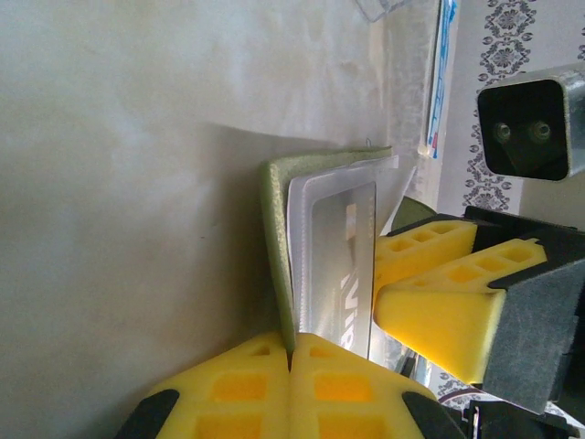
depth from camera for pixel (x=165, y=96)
roughly 64 millimetres

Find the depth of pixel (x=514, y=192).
roughly 593 millimetres

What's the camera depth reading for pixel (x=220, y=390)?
roughly 72 millimetres

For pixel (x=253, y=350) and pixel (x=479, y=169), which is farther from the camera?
pixel (x=479, y=169)

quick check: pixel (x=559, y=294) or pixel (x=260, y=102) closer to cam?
pixel (x=260, y=102)

